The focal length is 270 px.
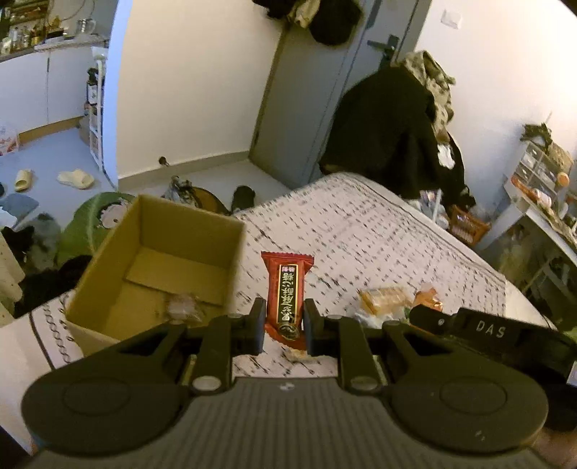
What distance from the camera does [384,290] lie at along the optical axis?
0.386 metres

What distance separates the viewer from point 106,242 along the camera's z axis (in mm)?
245

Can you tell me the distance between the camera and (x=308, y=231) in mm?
524

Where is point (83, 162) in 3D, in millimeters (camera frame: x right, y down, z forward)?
(-1212, -465, 1216)

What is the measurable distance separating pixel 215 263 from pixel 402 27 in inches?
51.29

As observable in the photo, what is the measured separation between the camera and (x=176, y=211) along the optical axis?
329 mm

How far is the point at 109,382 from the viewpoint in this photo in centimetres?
5.1

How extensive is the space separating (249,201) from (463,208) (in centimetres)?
94.0

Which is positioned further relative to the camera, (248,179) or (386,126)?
(248,179)

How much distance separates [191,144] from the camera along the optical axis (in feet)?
4.447

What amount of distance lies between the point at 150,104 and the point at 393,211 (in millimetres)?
1123

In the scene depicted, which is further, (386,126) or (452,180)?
(452,180)

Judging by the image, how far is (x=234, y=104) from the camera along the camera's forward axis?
54.89 inches

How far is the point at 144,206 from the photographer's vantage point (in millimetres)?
321

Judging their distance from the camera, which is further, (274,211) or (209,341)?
(274,211)

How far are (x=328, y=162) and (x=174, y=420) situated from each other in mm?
876

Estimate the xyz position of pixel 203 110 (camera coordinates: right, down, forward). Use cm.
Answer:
(-44.0, -69.5, 126.6)

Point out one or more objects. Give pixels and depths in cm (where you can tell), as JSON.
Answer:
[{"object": "cluttered desk", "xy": [541, 201]}, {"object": "open cardboard box", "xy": [108, 252], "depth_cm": 24.9}, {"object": "clear-wrapped snack", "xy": [181, 307]}, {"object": "orange packet", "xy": [427, 299]}, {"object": "red candy bar wrapper", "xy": [287, 288], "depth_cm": 14.0}, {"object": "biscuit pack", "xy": [384, 299], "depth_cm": 36.9}]
